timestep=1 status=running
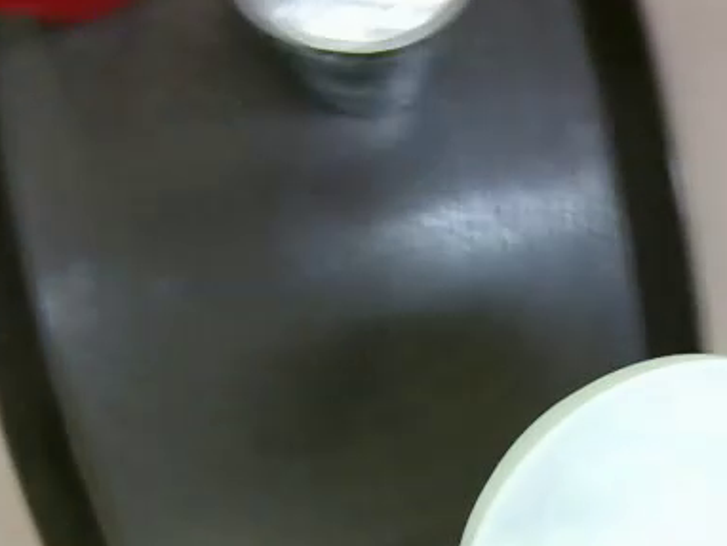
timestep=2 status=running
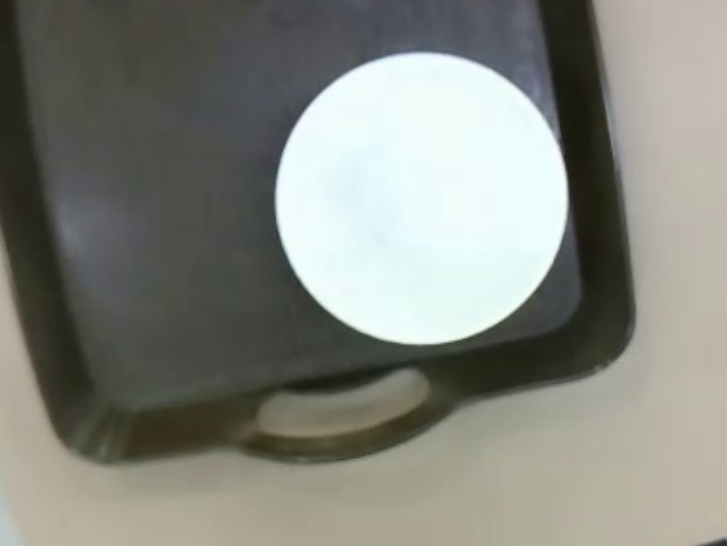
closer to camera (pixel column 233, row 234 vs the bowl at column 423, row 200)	the bowl at column 423, row 200
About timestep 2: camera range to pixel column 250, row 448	0.31 m
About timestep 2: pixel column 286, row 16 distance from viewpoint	0.30 m
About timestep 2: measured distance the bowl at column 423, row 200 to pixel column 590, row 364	0.11 m
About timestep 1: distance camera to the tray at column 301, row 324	0.27 m
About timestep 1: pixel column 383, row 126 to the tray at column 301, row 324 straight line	0.08 m
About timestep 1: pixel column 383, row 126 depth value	0.27 m
